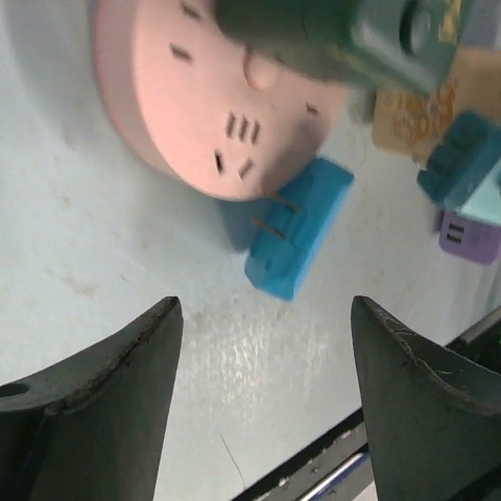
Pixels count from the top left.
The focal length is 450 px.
Work out how long the plug at (308, 200) is. Use centimetres. No need to be exact. Leave out the unit.
=> 6
Distance of the pink round socket at (219, 115) from the lens? Use centimetres. No need to be exact. Leave out the unit.
=> 16
distance camera the plug at (308, 200)
Use centimetres. No need to be exact. Leave out the unit.
=> 19
